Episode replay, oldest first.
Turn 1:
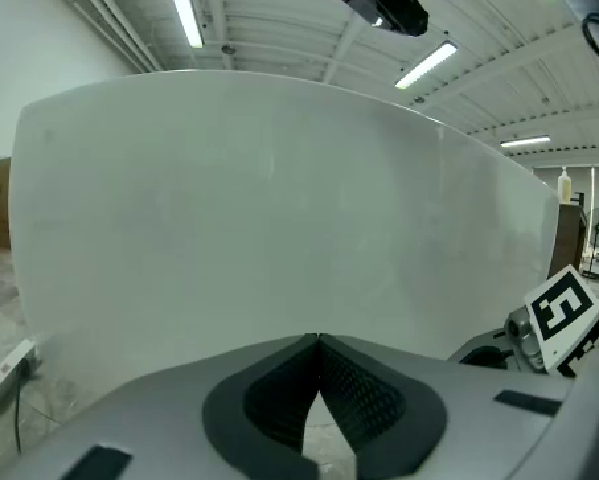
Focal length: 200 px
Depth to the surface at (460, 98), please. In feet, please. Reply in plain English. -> Depth: 8 ft.
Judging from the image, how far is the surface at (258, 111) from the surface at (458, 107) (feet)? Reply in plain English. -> roughly 15 ft
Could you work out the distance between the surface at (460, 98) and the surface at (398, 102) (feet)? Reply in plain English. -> 4 ft
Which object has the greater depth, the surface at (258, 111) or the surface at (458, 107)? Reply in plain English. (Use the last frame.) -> The surface at (458, 107), I'd say.
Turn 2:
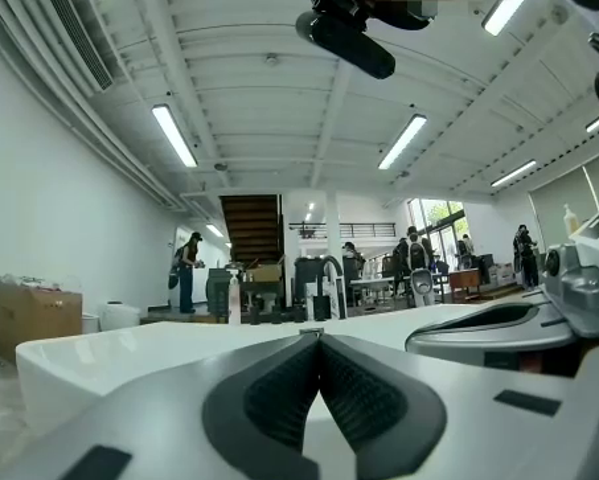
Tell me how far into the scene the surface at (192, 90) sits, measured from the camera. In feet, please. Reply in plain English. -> Estimated at 6 ft.
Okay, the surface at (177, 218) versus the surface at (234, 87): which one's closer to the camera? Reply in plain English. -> I'd say the surface at (234, 87).
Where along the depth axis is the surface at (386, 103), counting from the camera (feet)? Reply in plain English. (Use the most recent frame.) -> 7 ft.
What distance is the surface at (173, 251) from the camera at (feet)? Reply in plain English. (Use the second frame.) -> Roughly 15 ft from the viewpoint.
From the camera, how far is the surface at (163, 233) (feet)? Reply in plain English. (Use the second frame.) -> About 13 ft.
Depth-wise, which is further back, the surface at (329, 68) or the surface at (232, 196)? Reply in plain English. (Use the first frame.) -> That's the surface at (329, 68).
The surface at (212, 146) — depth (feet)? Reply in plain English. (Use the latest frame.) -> The depth is 9 ft.
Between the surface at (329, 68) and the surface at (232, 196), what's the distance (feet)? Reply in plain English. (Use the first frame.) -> Around 11 ft.
